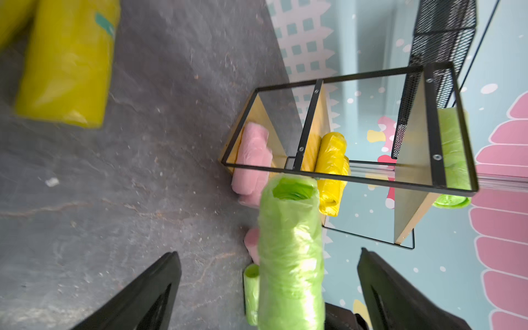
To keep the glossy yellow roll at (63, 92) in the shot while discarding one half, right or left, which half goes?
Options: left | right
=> right
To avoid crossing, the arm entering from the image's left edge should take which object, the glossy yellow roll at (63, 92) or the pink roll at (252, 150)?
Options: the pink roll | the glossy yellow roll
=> the glossy yellow roll
